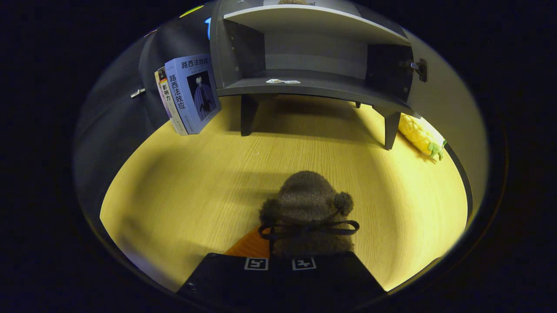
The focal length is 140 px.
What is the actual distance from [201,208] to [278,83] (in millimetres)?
265

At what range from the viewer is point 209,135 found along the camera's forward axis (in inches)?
13.27

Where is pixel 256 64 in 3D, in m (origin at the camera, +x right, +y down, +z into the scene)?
(-0.073, -0.338, 0.328)

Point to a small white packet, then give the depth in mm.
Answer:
[278,81], 225 mm

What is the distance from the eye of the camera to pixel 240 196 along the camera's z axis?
20.5 cm

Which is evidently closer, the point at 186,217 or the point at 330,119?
the point at 186,217

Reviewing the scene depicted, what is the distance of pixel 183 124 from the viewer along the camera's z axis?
330mm

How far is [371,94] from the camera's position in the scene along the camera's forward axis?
7.57 inches

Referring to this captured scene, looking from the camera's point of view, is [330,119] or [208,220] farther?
[330,119]

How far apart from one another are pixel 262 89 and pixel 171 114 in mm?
299

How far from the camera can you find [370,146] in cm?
27.6

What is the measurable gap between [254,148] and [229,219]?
0.168 meters

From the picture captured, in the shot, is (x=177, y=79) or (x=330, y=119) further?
(x=330, y=119)

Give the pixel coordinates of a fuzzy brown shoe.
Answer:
[307, 202]

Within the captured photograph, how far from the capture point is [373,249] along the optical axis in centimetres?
12.5

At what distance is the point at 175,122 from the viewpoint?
324 mm

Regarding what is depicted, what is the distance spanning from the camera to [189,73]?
244 mm

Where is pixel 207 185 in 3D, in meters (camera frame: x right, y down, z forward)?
(-0.127, 0.046, 0.221)

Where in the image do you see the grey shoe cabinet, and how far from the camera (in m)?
(313,87), 0.192 m

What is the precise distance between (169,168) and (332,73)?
0.567m
